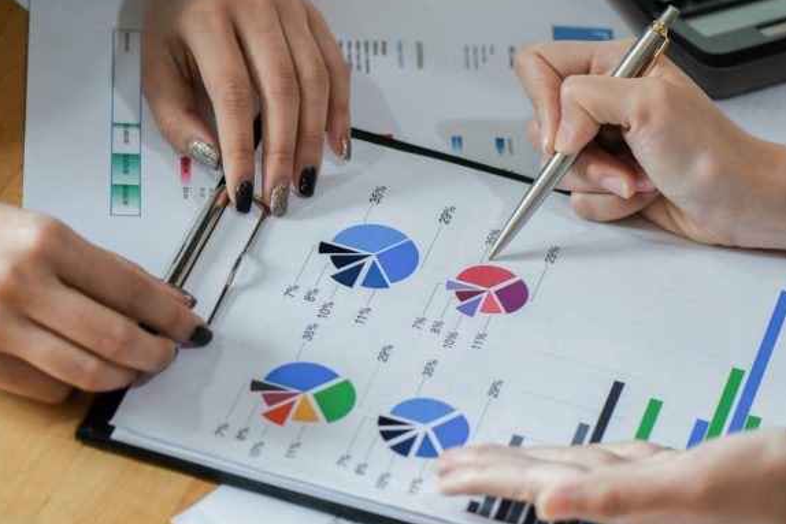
the document at pixel <521, 360> z distance from camera (mm) = 841
depth reading for the silver pen at pixel <564, 162> (mm) = 900
depth reading for the point at <103, 123> (mm) = 942
